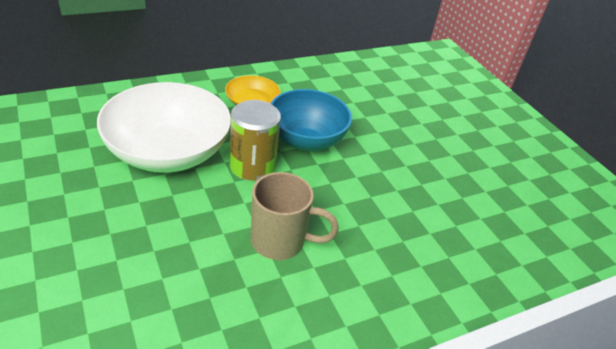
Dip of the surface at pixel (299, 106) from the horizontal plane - 57 deg
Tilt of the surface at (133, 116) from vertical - 43 deg
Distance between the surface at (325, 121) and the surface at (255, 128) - 21.7 cm
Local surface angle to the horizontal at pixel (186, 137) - 0 deg
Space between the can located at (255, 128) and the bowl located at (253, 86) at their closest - 9.8 cm
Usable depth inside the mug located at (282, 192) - 8.5 cm
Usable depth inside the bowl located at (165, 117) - 6.0 cm
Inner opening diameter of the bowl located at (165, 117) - 19.8 cm
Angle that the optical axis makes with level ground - 42 deg
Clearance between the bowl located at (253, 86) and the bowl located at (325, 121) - 2.7 cm
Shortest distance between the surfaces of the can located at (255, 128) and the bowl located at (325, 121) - 1.6 cm
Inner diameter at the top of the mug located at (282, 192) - 7.4 cm
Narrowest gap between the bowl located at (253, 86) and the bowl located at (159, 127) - 5.8 cm
